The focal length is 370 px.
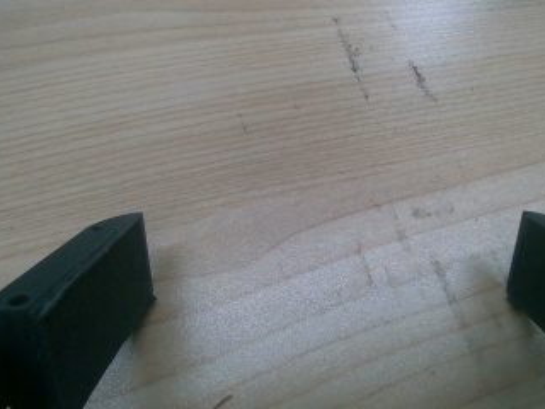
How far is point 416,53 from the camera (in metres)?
0.133

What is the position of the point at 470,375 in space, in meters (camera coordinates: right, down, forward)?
(0.048, 0.041, 0.086)

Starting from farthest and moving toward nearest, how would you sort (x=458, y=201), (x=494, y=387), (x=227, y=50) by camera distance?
(x=227, y=50) > (x=458, y=201) > (x=494, y=387)

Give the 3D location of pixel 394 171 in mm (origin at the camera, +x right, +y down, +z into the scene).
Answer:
(37, -10, 112)

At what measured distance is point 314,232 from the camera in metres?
0.105

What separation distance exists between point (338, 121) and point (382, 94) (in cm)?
2.0

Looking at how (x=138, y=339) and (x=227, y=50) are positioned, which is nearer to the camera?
(x=138, y=339)

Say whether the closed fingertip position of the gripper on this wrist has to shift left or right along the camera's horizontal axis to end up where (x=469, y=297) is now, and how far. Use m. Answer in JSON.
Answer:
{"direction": "right", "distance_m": 0.036}

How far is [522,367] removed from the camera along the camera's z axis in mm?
86

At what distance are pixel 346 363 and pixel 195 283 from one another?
44 millimetres

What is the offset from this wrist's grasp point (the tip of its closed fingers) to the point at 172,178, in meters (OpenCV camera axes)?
(-0.046, -0.015, 0.002)

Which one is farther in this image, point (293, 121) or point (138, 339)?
point (293, 121)

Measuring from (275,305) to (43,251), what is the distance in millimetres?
67

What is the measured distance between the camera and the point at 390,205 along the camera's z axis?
10.7cm

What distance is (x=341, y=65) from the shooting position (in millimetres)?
132

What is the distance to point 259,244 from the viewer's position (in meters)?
0.104

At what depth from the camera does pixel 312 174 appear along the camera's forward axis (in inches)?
4.44

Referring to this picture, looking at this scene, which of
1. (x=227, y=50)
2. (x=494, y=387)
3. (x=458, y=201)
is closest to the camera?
(x=494, y=387)

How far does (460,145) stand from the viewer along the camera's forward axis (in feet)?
0.376

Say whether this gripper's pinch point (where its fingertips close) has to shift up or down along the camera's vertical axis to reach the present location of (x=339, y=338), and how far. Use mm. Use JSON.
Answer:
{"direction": "down", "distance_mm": 26}

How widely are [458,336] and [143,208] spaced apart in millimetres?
93

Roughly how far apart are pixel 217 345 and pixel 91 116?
0.287 feet

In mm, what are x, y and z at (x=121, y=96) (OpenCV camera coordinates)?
(-52, -38, 131)

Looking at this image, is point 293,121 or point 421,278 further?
point 293,121

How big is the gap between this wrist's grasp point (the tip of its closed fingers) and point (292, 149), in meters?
0.027

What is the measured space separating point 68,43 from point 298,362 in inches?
5.57

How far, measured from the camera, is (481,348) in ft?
0.290
